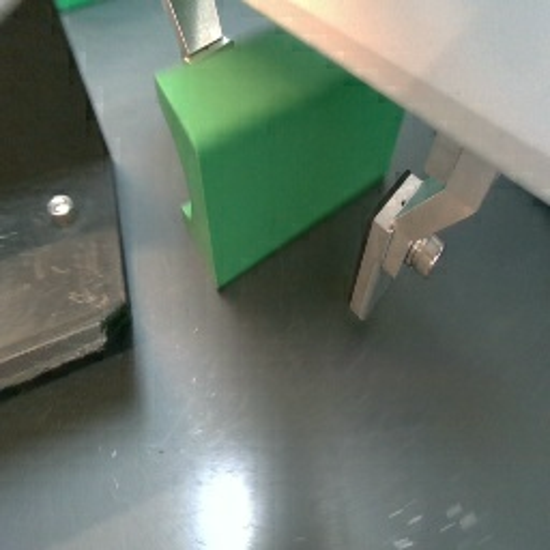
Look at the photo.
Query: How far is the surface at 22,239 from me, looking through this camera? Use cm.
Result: 14.9
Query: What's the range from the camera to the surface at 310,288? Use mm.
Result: 147
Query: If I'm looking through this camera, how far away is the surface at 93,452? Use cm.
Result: 11.7
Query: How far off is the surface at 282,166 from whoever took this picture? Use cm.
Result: 12.4
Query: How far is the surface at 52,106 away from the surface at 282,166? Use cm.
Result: 10.8
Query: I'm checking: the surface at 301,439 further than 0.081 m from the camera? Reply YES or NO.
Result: YES.
